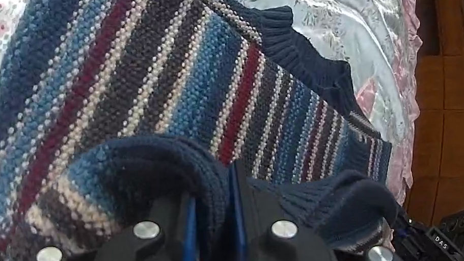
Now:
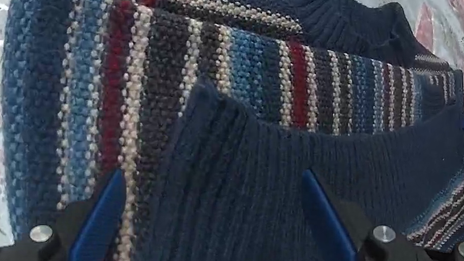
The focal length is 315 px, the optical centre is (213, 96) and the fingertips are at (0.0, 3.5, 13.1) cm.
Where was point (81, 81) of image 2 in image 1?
out of view
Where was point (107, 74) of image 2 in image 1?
out of view
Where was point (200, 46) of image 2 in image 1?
[188, 11]
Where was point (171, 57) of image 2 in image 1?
[167, 8]
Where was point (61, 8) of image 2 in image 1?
out of view
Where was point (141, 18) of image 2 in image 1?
out of view
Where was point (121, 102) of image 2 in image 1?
[123, 18]
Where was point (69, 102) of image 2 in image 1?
out of view
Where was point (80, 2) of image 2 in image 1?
out of view
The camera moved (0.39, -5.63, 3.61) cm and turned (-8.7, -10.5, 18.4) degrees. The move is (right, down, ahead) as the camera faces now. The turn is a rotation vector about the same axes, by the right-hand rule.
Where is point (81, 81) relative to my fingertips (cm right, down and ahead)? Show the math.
In image 1: out of view, so can't triangulate
Depth ≈ 11.8 cm
Right of the camera ≈ -5.3 cm
Down from the camera ≈ -0.6 cm
From the fingertips = (right, down, depth) - fingertips = (-5.3, -0.6, 11.8) - (0.0, 3.5, 13.1) = (-5.3, -4.1, -1.3) cm
Is that point where the fingertips would close? no
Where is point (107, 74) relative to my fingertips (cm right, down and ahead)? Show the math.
In image 1: out of view, so can't triangulate
Depth ≈ 12.4 cm
Right of the camera = (x - centre x) · depth / focal length = (107 - 213) · 12.4 / 315 = -4.2 cm
Down from the camera = (y - centre y) · depth / focal length = (74 - 96) · 12.4 / 315 = -0.9 cm
From the fingertips = (right, down, depth) - fingertips = (-4.2, -0.9, 12.4) - (0.0, 3.5, 13.1) = (-4.2, -4.4, -0.7) cm
Is that point where the fingertips would close? no
